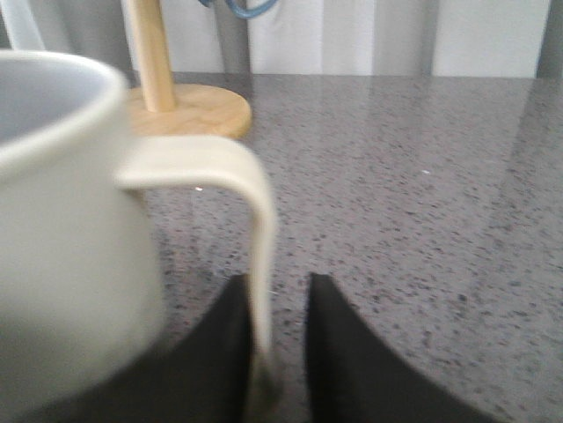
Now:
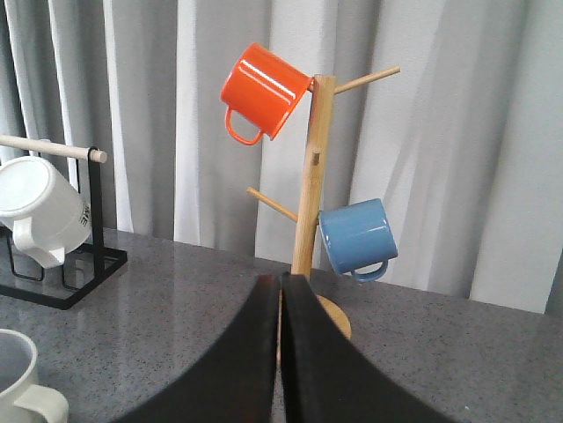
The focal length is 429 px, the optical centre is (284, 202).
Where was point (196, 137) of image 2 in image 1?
out of view
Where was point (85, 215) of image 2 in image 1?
out of view
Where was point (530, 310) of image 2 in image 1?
[514, 76]
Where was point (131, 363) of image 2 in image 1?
out of view
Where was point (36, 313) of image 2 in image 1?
out of view
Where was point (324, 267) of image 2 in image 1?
[228, 69]
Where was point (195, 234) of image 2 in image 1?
hidden
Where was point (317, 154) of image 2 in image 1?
out of view
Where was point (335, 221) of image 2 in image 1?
out of view
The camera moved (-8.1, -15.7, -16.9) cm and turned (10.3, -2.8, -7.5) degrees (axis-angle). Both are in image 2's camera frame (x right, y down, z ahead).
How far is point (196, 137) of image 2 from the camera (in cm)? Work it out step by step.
In image 1: out of view, so can't triangulate
Estimated depth ≈ 61.9 cm
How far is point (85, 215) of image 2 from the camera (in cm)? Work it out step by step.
In image 1: out of view, so can't triangulate
Estimated depth ≈ 51.7 cm
